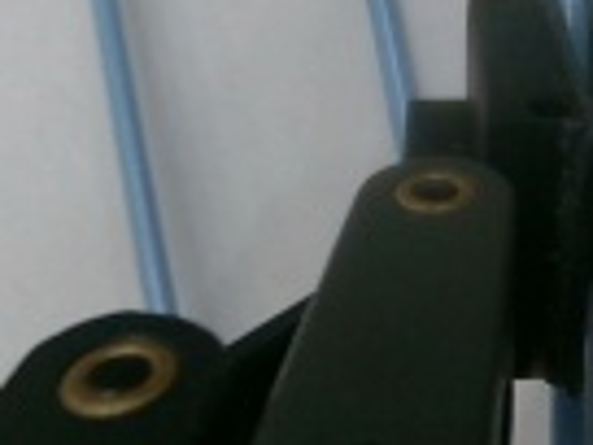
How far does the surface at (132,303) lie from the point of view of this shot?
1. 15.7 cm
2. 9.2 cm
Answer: 1
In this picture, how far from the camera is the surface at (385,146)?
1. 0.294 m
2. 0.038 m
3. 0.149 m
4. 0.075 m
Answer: 3
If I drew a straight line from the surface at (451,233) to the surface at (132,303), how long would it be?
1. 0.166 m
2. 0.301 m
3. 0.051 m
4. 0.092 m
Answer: 4
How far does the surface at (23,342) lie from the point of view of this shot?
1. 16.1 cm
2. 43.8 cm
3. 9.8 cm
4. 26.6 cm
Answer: 1
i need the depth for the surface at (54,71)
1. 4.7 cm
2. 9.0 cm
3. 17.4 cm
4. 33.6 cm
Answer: 3
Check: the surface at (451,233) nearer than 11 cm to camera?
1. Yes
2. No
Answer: 1
